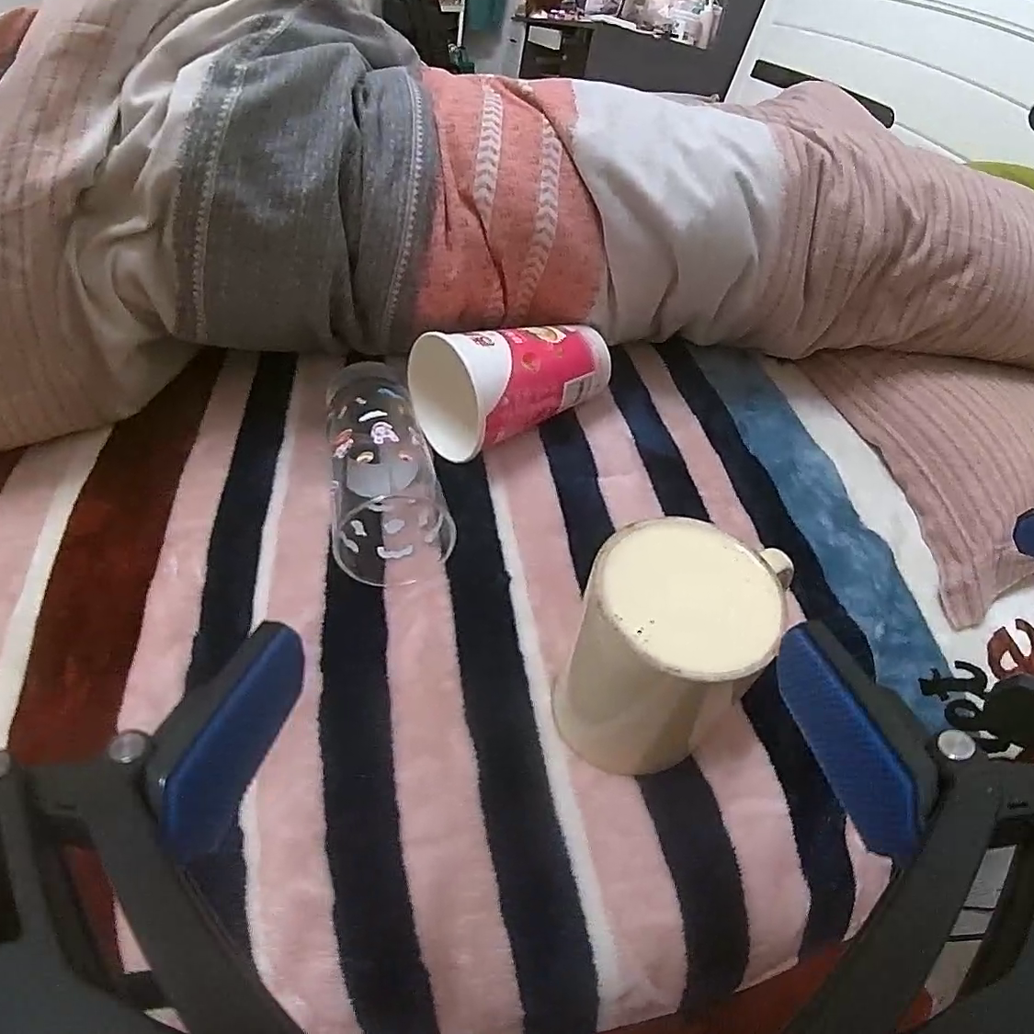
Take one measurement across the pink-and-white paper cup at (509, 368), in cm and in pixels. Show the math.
Actual span ≈ 6.6 cm
Endpoints: (507, 329), (513, 435)
Apparent span = sqrt((513 - 507)^2 + (435 - 329)^2) = 106 px
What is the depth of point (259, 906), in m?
0.152
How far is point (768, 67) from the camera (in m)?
1.076
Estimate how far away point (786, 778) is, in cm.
22.6
